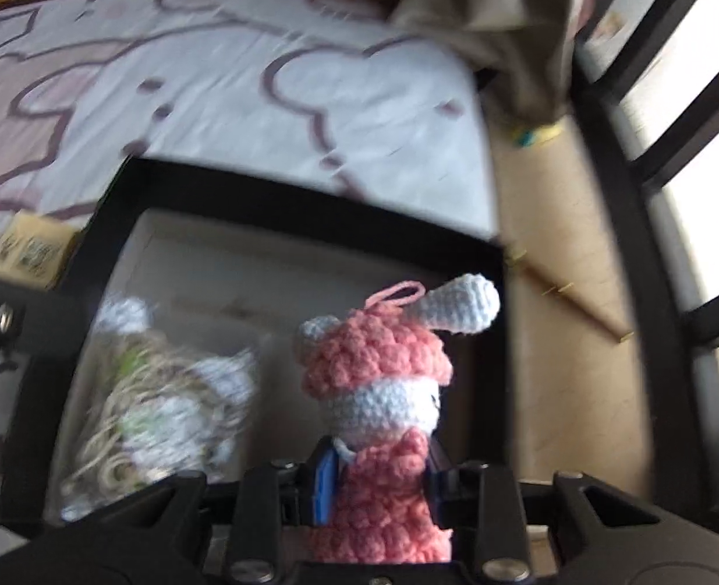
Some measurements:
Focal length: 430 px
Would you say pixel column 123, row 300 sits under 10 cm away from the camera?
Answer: no
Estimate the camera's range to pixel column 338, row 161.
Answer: approx. 29.2 cm
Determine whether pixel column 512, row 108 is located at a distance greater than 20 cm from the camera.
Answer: yes
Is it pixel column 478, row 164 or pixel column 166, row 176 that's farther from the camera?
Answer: pixel column 478, row 164
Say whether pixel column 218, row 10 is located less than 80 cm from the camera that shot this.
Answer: yes
